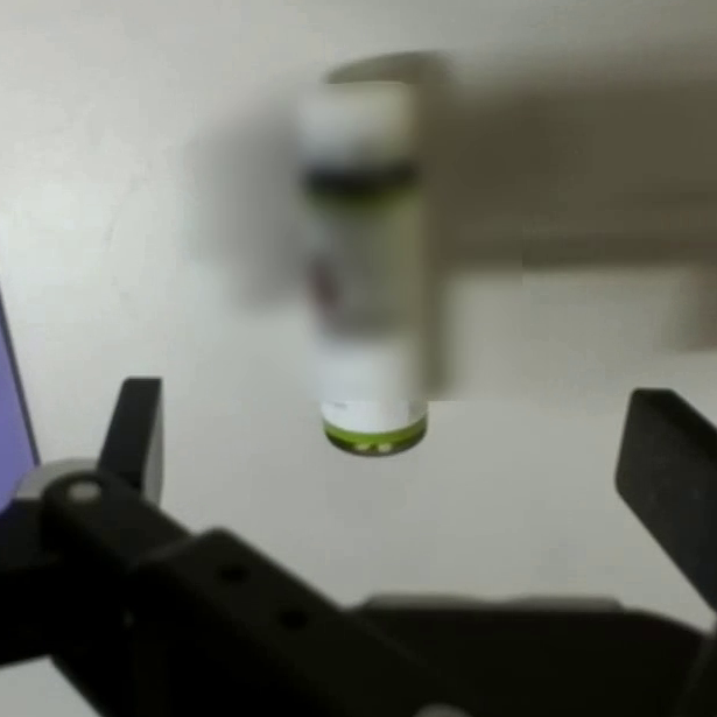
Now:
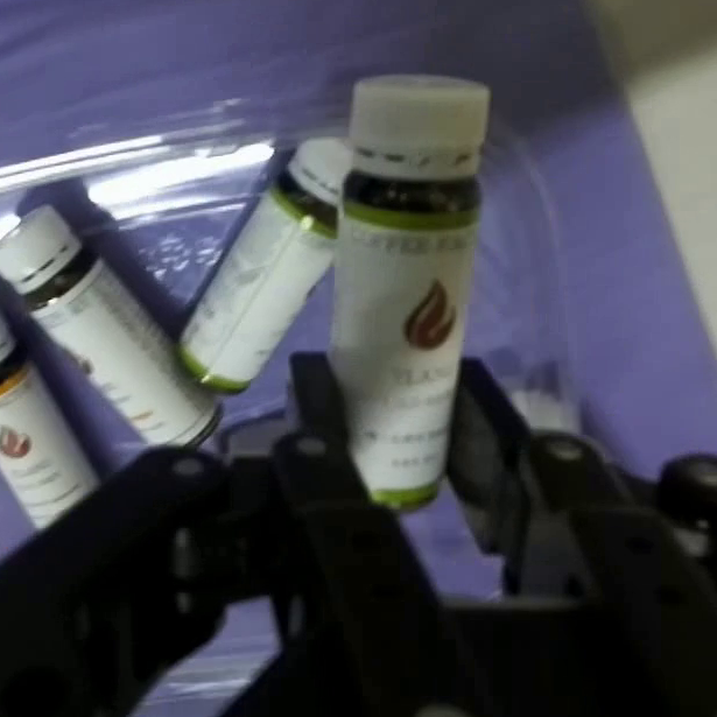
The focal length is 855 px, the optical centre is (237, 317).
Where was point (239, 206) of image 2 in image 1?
out of view
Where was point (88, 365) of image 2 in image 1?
out of view
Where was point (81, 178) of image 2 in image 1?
out of view
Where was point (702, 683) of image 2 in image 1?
on the gripper
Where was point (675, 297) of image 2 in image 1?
out of view
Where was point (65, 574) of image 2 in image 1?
on the gripper
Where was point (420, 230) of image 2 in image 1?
moved
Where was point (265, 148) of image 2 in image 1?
out of view
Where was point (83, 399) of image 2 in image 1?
out of view
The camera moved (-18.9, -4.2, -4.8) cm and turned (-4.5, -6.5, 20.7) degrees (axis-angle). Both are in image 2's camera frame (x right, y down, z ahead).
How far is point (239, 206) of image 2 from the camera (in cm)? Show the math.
Same point in image 1: out of view, so can't triangulate
Depth by eye: about 23.4 cm
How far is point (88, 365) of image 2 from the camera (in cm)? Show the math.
Same point in image 1: out of view, so can't triangulate
Depth by eye: about 23.5 cm
